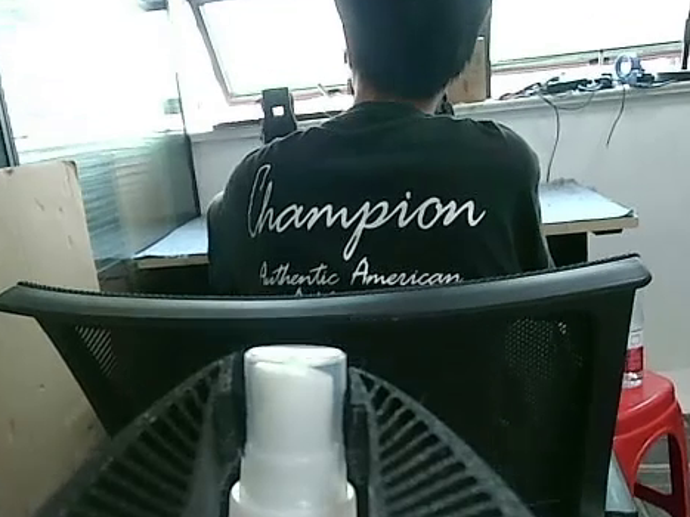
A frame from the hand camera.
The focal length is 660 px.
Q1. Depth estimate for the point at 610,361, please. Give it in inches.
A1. 18.3 in

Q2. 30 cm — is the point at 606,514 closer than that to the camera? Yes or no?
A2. no

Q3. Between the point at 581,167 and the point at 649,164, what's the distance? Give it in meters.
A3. 0.176 m

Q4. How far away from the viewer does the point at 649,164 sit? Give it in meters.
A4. 1.844 m

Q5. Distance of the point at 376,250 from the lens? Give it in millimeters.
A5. 731 mm

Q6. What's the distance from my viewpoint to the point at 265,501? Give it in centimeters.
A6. 12.8 cm

